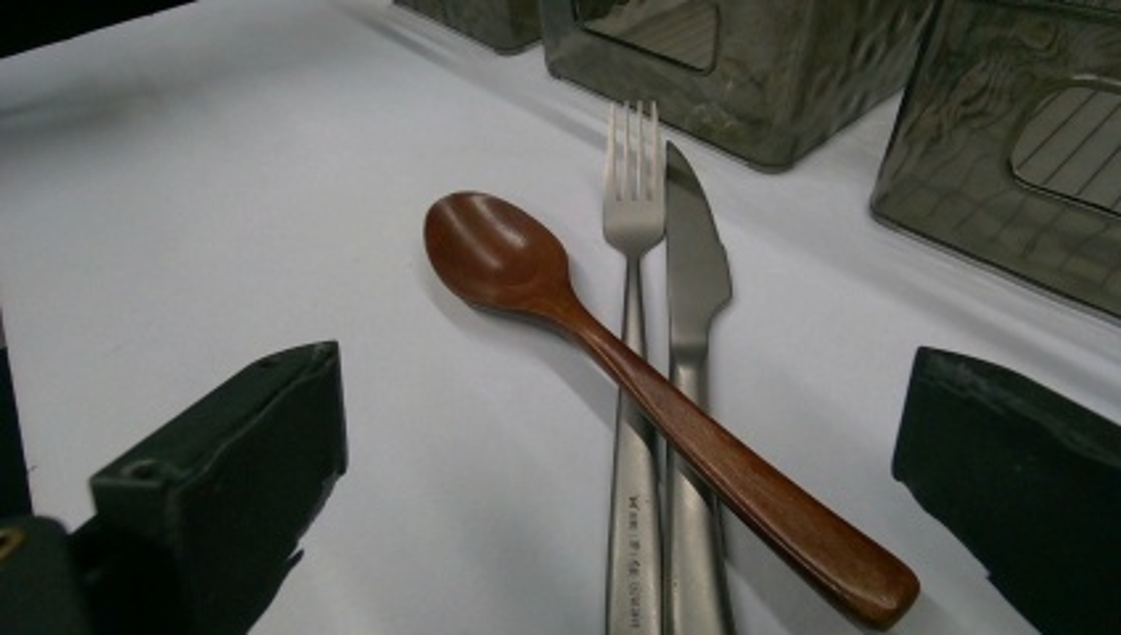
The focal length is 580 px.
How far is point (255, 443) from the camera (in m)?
0.06
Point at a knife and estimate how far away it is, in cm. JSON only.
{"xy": [699, 276], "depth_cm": 19.0}
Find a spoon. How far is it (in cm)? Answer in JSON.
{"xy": [495, 255], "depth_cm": 18.6}
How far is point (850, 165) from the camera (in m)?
0.22
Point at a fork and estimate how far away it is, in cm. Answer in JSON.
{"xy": [635, 154], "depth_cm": 24.4}
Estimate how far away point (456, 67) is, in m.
0.33
